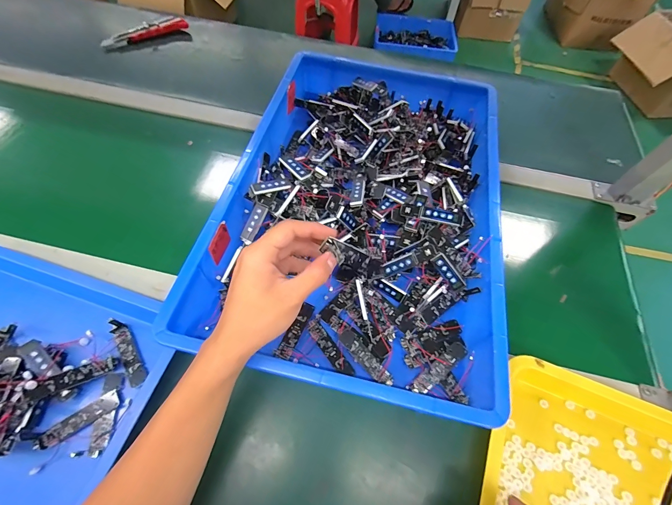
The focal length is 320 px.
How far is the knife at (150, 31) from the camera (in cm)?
70.9
